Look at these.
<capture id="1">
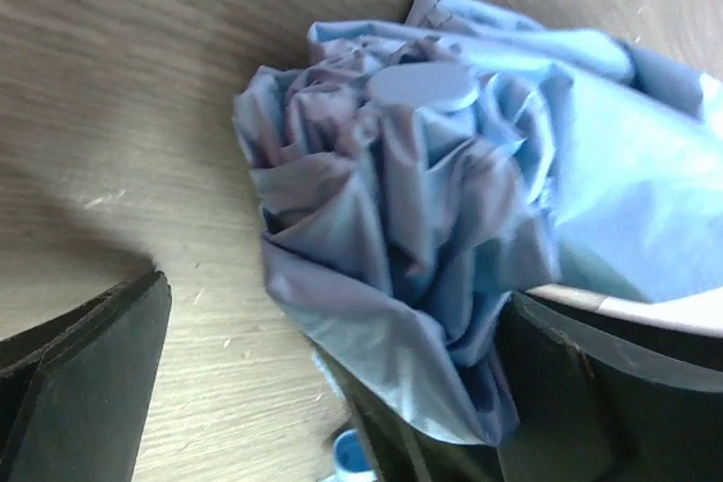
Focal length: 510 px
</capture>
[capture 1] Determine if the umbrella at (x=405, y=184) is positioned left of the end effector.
no
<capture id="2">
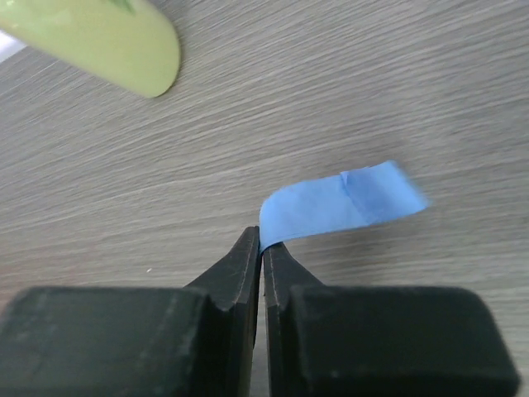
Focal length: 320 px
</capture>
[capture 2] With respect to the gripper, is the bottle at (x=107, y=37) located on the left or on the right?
left
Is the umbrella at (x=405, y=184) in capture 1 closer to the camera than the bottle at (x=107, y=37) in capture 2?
yes
